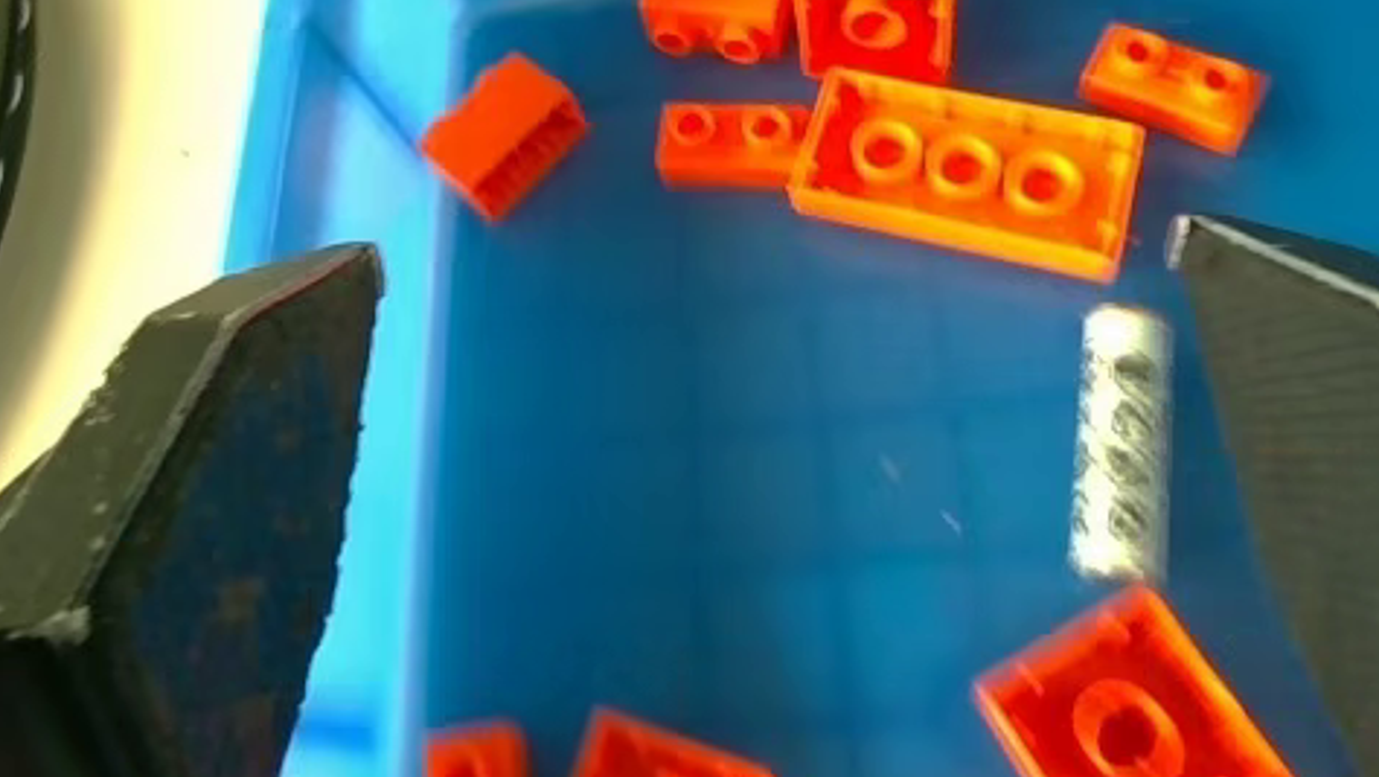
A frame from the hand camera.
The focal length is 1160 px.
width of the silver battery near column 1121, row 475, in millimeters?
I'd estimate 14 millimeters.
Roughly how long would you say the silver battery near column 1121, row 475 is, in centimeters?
It measures roughly 4.5 centimeters.
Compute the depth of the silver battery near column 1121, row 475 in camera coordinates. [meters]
About 0.187 meters.
